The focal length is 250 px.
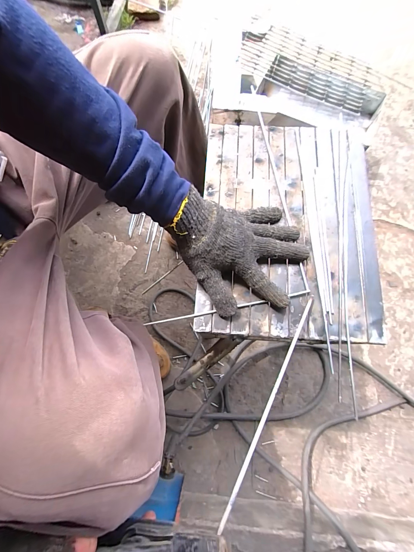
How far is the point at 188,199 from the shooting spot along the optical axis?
279mm

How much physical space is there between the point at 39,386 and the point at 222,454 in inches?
24.74

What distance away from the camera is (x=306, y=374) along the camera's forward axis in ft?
2.221

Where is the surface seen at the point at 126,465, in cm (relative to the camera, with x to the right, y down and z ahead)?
(-5.4, 12.6, 16.4)

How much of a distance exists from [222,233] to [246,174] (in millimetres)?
148

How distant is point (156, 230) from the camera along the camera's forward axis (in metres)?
0.792

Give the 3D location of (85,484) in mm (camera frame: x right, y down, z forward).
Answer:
(-73, 126, 149)

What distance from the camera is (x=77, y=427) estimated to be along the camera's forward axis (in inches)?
5.91

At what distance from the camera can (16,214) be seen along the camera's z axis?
0.348 m

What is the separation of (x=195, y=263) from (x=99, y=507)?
22.9 cm

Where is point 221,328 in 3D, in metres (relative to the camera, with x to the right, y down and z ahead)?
(0.019, 0.069, 0.327)

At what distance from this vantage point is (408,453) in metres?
0.627

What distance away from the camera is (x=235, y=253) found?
12.17 inches

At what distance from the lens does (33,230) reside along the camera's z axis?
10.77 inches

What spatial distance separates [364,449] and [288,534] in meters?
0.283

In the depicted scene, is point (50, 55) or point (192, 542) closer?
point (50, 55)

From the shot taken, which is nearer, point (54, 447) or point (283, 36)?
point (54, 447)

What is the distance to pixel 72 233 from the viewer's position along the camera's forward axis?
2.583 feet

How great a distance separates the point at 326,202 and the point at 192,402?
56.3cm

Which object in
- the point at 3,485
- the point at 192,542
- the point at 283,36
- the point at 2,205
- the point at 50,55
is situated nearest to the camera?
the point at 3,485

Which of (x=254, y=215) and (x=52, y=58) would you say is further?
(x=254, y=215)

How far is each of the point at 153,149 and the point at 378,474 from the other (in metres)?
0.865

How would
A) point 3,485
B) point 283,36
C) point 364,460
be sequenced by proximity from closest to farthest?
point 3,485 → point 364,460 → point 283,36
